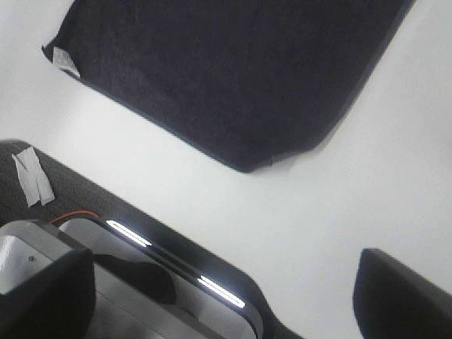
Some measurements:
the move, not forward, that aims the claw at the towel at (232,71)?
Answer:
1.5 centimetres right / 2.6 centimetres up
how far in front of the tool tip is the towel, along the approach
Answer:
32.6 centimetres
